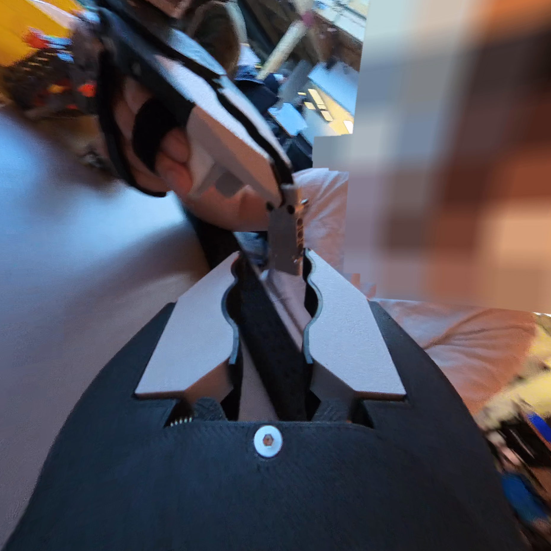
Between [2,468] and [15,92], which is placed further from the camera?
[15,92]

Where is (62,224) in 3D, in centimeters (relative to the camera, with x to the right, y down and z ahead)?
(-23.1, -5.5, 26.0)

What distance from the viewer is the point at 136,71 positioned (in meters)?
0.125

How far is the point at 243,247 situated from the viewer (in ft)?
1.600

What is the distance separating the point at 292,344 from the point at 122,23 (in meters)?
0.381

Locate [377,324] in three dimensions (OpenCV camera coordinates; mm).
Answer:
(35, 17, 83)

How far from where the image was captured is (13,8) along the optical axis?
1.017 ft

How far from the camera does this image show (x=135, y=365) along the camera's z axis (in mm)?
70

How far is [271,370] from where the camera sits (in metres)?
0.323

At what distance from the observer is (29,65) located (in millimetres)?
307

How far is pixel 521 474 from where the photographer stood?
2.843m

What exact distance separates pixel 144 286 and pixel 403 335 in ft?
0.936

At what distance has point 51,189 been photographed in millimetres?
279

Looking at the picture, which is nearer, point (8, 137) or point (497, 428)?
point (8, 137)

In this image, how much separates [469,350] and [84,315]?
43.3cm

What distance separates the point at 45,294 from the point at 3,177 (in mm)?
147

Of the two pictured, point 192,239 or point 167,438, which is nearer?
point 167,438
